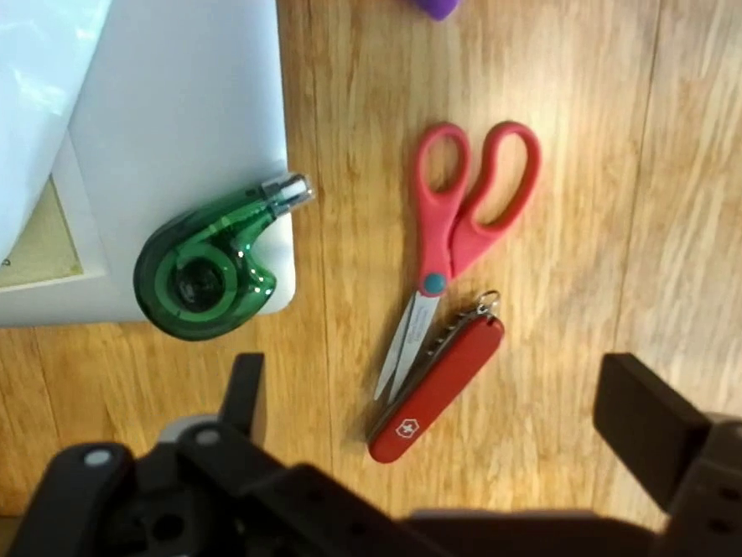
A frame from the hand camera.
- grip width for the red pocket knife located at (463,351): 2 cm.
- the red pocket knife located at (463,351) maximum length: 9 cm.
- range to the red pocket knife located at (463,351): 27 cm.
